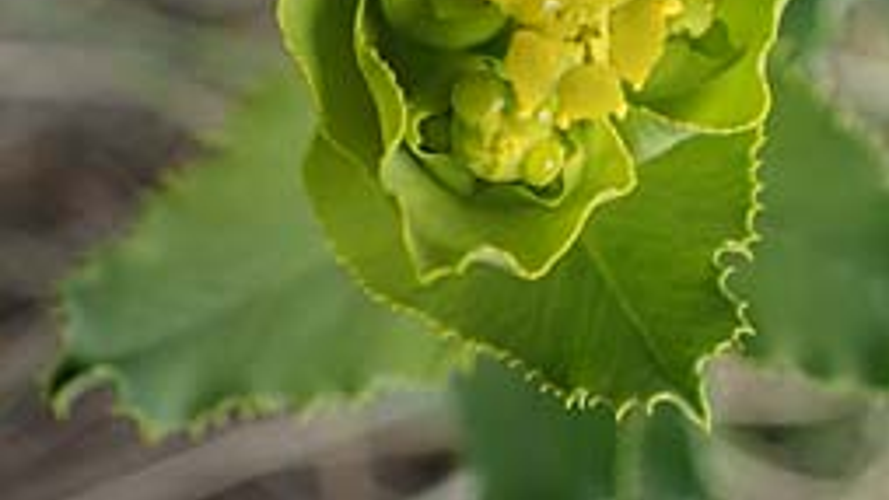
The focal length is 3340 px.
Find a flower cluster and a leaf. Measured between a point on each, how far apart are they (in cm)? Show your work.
Flower cluster: at (533, 26), depth ≈ 14.3 cm
Leaf: at (593, 291), depth ≈ 14.6 cm
Difference across the image ≈ 1.2 cm
Depth difference = 14.6 − 14.3 = 0.3 cm
Distance = √(difference across the image² + depth difference²) = √(1.2² + 0.3²) = 1.2 cm
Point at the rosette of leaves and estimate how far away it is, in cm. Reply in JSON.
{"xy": [537, 110], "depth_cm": 14.3}
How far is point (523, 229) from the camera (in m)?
0.146
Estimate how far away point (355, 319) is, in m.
0.163
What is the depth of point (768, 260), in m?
0.168
